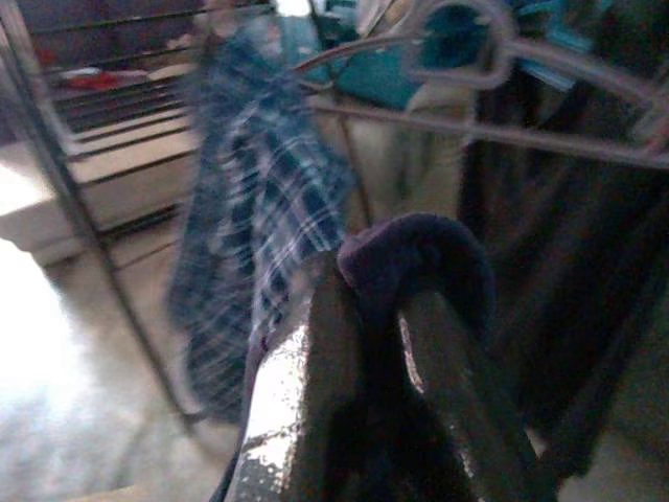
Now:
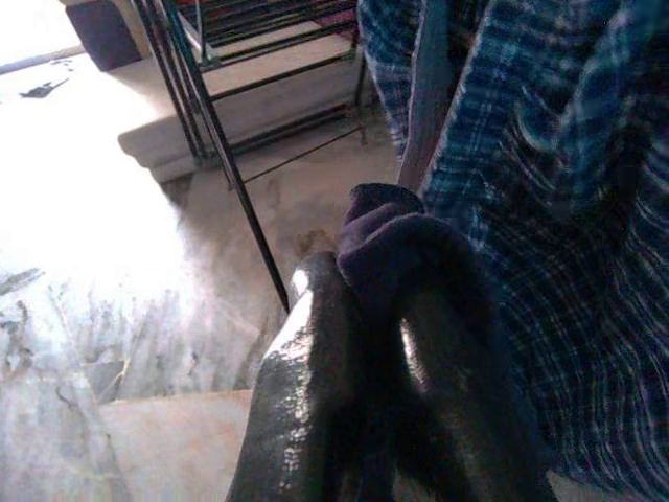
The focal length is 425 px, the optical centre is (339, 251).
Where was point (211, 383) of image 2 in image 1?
[82, 487]
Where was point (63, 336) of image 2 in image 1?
out of view
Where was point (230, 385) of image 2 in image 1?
[106, 485]
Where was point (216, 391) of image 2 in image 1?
[88, 495]
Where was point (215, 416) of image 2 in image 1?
out of view
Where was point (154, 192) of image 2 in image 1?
[36, 276]
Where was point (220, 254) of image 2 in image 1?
[104, 339]
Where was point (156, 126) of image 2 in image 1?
[36, 208]
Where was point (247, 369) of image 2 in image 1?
[128, 464]
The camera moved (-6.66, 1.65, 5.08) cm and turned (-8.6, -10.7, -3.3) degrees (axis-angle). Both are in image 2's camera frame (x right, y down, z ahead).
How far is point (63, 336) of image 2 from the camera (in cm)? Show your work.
Match in image 1: out of view, so can't triangulate
Estimated depth ~ 88.4 cm
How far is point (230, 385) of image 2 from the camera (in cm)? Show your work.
Match in image 1: (106, 485)
Lens distortion: small
Without the rotation = (106, 485) rotated by (8.6, 10.7, 3.3) degrees = (202, 384)
Disparity in x = 202 - 230 = -28 px
Pixels from centre = 202 - 339 = -137 px
Depth = (focal length * move right - pixels from centre * move ahead) / disparity = (425 * (-6.66) - (-137) * 5.08) / (-28) = (-2830.5 - (-695.96)) / (-28) = -2134.54 / (-28) = 76.2 cm
